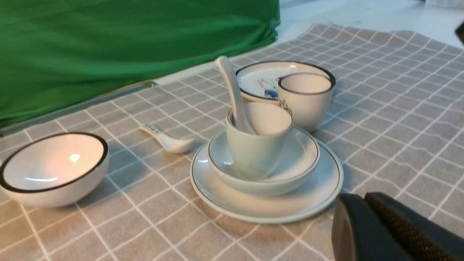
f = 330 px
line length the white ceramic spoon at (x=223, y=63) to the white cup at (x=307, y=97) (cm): 14.5
